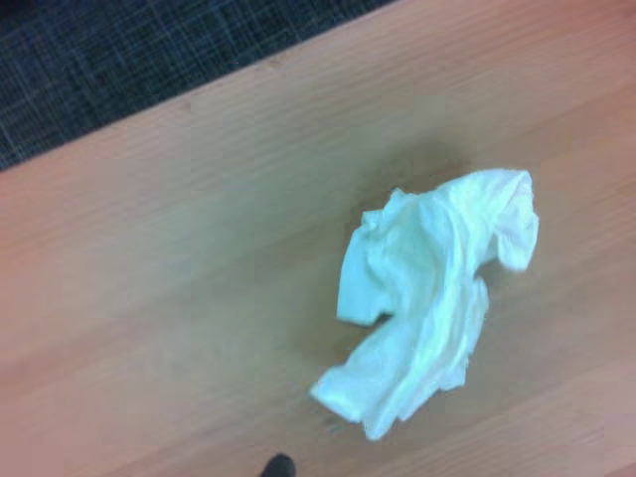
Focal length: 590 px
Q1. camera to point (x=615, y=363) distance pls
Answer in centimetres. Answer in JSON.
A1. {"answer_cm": 24.6}

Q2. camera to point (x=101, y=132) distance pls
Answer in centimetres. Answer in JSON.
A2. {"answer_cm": 24.1}

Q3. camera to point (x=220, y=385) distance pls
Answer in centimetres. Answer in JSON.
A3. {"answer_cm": 24.8}

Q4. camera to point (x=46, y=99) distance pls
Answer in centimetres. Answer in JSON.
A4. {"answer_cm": 69.5}

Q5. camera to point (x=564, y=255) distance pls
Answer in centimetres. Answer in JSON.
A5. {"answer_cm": 24.8}

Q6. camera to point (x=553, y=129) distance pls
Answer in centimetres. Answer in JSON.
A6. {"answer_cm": 25.1}

